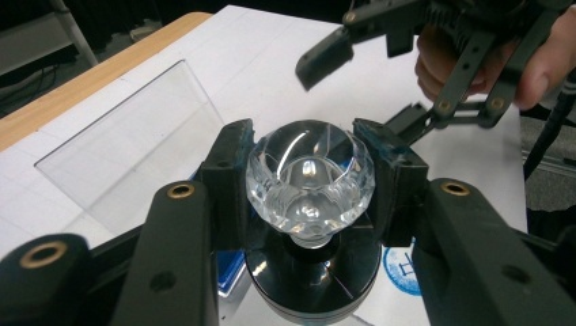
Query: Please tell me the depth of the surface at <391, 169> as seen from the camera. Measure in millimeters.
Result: 81 mm
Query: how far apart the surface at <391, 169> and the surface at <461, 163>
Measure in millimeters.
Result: 247 mm
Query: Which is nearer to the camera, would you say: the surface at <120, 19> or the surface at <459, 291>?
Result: the surface at <459, 291>
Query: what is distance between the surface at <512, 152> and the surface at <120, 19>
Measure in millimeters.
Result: 2250 mm
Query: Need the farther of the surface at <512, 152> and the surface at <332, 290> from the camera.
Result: the surface at <512, 152>
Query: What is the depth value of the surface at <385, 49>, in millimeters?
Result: 442 mm
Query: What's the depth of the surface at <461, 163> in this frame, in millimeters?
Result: 285 mm
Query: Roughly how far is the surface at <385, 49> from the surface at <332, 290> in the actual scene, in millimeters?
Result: 428 mm
